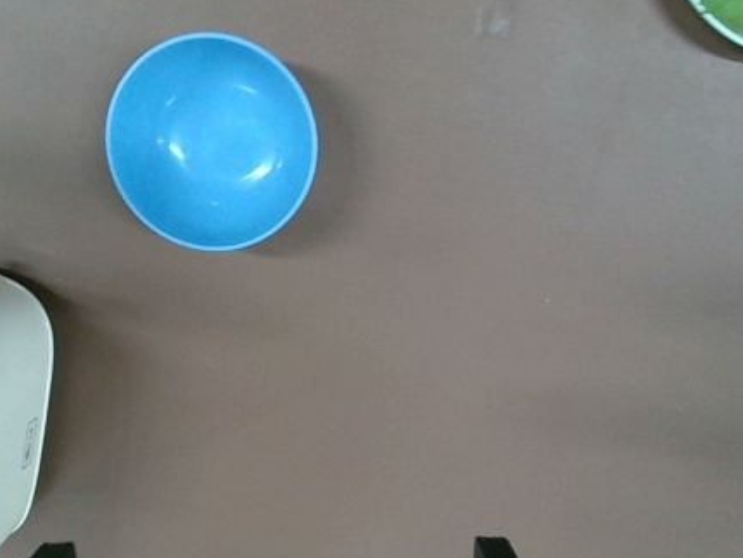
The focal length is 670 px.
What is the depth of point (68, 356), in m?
0.53
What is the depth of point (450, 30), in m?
0.44
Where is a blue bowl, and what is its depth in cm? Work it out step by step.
Position in the image: (209, 128)
Edges: (211, 33), (211, 249)
Size in the image = 249 - 33 = 216 px
Real size ≈ 13.6 cm
Depth = focal length × real size / size in the image = 670 × 13.6 / 216 = 42.2 cm
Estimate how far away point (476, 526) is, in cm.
54.5
